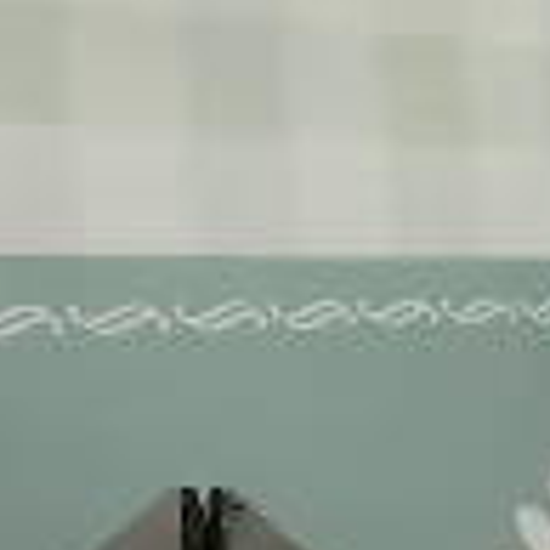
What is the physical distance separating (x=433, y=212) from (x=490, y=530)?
0.109 metres

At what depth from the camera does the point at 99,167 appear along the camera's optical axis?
40.4 cm

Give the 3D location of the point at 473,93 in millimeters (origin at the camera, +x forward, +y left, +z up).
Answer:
(486, -70, 64)

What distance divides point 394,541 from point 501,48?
0.184 m

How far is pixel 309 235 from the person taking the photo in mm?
439

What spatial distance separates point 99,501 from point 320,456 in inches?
3.03

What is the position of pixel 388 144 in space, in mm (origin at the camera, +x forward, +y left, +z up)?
(462, -38, 44)

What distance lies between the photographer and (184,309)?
0.410m

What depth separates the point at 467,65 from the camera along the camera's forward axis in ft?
1.600

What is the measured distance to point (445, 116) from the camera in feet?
1.566

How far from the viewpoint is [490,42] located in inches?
19.48

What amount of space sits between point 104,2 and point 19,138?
0.175 ft

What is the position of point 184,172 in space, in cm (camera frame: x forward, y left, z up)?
(41.9, 2.8, 3.1)

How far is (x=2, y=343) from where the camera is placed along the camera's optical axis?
378 mm

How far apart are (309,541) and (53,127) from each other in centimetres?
14.8

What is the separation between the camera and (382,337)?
0.447m

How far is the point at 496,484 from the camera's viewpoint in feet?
1.509

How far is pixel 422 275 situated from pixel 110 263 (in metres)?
0.114
